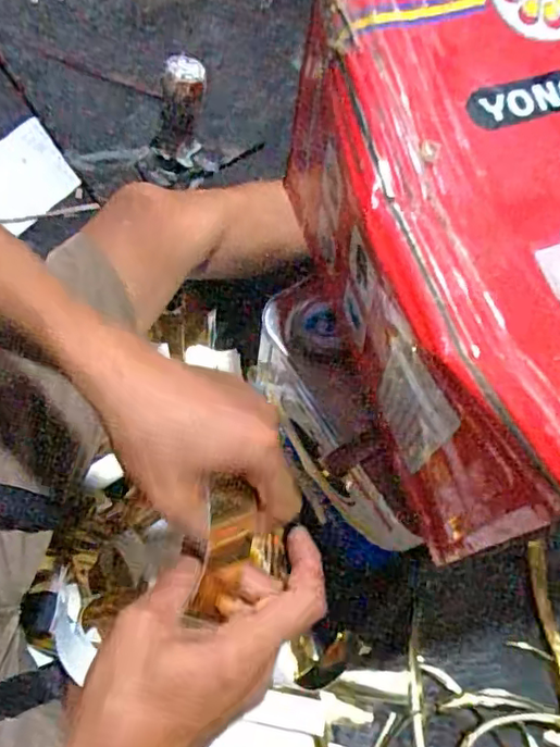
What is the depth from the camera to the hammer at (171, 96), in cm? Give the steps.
Edge pixels: (46, 59), (202, 63)
True size across the view ≈ 21.3 cm
Apparent size = √((202 - 46)² + (63 - 59)²) = 156 px
Focal length ≈ 640 px
Distance from the camera = focal length · true size / apparent size = 640 · 21.3 / 156 = 87.4 cm
